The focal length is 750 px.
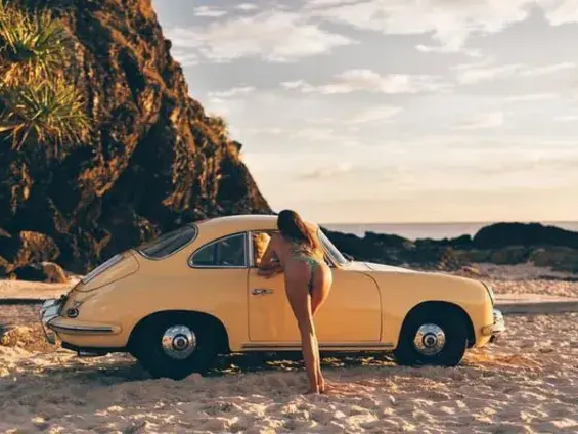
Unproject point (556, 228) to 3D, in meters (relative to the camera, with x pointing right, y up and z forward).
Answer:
(17.72, -0.78, 49.88)

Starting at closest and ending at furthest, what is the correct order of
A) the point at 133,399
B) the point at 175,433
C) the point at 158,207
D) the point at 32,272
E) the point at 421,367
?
1. the point at 175,433
2. the point at 133,399
3. the point at 421,367
4. the point at 32,272
5. the point at 158,207

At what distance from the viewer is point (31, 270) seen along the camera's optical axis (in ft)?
69.0

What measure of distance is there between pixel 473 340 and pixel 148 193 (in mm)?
22303

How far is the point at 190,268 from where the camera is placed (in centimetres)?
708

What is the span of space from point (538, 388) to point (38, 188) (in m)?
20.5

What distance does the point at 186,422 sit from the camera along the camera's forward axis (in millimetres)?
5549

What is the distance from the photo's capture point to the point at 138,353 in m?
6.92

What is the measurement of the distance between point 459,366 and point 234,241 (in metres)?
2.66

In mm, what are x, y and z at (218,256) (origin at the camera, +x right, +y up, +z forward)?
(-678, -378, 7190)

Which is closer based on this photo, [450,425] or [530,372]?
[450,425]

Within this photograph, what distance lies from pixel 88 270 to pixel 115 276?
17736mm

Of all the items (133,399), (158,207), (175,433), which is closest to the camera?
(175,433)

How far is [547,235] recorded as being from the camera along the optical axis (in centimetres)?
4866

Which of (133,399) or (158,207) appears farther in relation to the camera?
(158,207)

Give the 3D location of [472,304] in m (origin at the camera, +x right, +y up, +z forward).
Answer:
(1.84, -0.88, 7.55)

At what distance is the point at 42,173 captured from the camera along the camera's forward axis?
2428 cm

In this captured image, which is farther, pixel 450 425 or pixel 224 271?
pixel 224 271

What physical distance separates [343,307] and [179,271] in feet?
5.23

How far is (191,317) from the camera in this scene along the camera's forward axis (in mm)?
6989

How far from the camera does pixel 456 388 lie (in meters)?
6.75

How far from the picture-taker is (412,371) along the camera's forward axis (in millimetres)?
7392

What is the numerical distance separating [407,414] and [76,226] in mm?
20628
